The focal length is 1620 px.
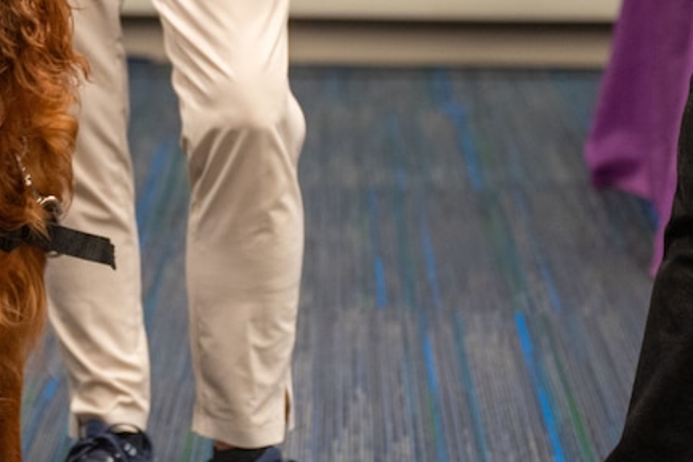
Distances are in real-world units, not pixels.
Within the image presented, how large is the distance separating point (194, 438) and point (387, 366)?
0.49 m

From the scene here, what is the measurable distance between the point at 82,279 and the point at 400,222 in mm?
1691

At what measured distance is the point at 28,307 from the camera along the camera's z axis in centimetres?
183

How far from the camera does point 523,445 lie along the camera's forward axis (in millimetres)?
2573

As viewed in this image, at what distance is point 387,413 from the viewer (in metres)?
2.67

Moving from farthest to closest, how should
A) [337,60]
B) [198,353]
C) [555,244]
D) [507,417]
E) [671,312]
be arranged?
[337,60] > [555,244] > [507,417] > [198,353] > [671,312]

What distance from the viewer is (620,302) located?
3.29m

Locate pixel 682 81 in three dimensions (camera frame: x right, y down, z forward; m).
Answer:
(0.70, -0.32, 3.48)

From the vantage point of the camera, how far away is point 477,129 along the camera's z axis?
183 inches

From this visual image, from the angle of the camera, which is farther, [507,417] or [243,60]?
[507,417]

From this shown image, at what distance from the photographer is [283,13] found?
2010 millimetres

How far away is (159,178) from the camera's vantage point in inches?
156

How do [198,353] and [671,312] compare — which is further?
[198,353]

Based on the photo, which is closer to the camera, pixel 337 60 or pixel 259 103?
pixel 259 103

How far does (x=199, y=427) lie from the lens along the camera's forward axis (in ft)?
7.01

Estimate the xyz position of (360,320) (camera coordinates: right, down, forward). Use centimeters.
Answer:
(2, 17, 312)

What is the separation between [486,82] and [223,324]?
3298 millimetres

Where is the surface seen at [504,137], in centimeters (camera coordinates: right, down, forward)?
(44, -26, 457)

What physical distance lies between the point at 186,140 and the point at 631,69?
7.41ft

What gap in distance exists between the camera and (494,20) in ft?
17.7

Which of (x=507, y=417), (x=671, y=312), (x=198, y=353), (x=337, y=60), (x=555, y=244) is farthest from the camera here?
(x=337, y=60)

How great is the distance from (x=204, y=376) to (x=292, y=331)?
0.42 feet

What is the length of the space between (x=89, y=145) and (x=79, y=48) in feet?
0.42
